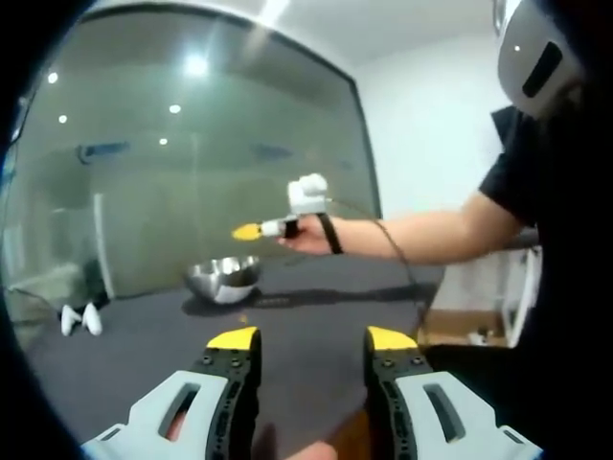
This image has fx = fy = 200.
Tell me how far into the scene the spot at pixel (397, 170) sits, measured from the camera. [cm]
Approximately 152.2 cm.

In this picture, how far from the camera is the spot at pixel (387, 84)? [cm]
Approximately 138.2 cm.

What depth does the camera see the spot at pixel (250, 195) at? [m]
Approximately 0.872 m.

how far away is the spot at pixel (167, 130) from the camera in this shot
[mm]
Approximately 571 mm.

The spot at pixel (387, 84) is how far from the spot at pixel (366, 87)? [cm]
Approximately 21.8 cm.

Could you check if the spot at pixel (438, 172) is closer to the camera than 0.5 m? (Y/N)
N.

